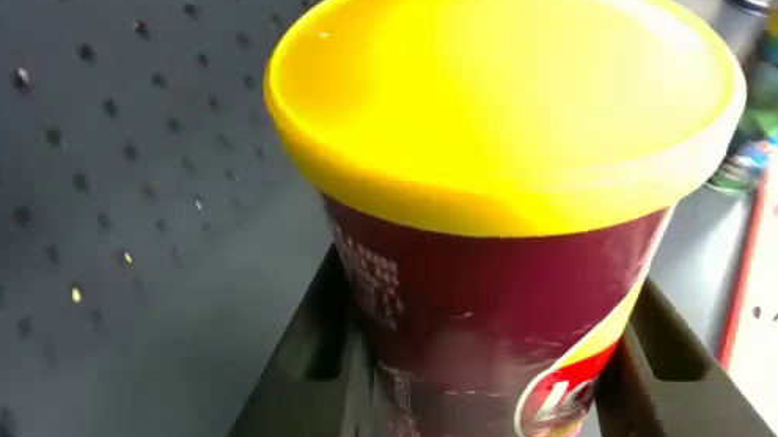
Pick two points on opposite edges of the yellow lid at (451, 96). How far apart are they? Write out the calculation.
Actual size ≈ 5.9 cm
Endpoints: (267, 96), (744, 96)
Size in pixels = 744 - 267 = 477 px
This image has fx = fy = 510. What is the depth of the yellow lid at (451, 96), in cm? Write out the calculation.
Depth = focal length × actual size / size in pixels = 510 × 5.9 / 477 = 6.3 cm
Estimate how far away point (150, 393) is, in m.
0.26
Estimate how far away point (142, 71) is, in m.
0.23
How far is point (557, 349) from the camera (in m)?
0.07
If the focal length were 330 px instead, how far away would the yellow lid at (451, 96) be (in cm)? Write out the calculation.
Depth = focal length × actual size / size in pixels = 330 × 5.9 / 477 = 4.1 cm
